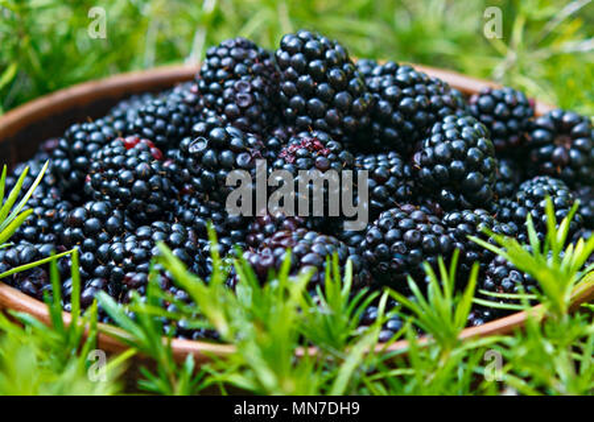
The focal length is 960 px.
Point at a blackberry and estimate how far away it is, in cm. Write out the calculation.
Location: (301, 255)
Opposite edges: (246, 252), (361, 260)
Size in pixels = √((361 - 246)² + (260 - 252)²) = 115 px
Real size ≈ 2.6 cm
Distance = focal length × real size / size in pixels = 960 × 2.6 / 115 = 21.7 cm
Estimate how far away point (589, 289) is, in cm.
21.5
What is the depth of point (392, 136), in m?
0.257
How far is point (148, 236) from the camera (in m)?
0.233
